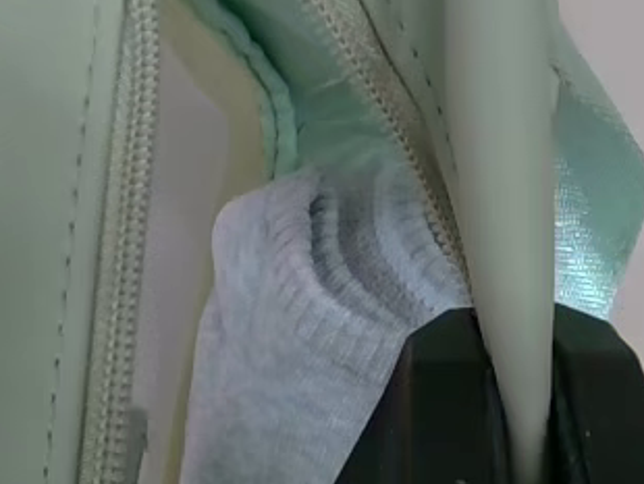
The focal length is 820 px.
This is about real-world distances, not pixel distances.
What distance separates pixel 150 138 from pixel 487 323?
4.9cm

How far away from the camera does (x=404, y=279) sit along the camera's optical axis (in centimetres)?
14.6

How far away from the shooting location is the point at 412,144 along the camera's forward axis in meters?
0.084

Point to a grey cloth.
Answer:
(281, 391)

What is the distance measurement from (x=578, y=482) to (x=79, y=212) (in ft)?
0.209

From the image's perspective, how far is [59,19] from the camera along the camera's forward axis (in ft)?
0.348

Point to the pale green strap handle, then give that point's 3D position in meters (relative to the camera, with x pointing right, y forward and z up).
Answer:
(503,98), at (0.016, 0.071, 0.013)

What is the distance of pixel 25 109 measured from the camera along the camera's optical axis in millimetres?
103

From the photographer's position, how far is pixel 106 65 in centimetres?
10.4

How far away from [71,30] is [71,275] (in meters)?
0.031

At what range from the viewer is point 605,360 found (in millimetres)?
67

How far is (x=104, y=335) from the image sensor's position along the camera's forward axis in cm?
9.3

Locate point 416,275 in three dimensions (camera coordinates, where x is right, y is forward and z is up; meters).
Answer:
(0.017, 0.146, -0.006)

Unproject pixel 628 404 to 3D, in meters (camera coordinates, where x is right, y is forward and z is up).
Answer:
(0.025, 0.064, -0.013)

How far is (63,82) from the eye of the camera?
0.341 feet
